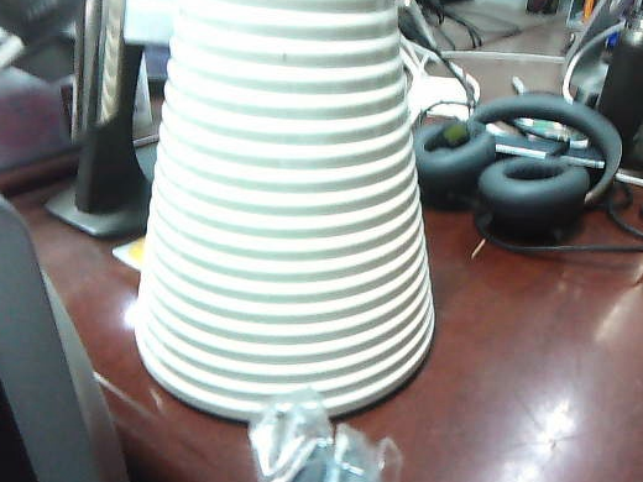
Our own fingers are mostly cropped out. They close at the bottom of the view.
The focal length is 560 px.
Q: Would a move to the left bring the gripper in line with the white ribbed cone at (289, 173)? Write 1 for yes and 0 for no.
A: 1
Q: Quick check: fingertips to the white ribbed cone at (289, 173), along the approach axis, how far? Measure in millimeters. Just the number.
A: 153
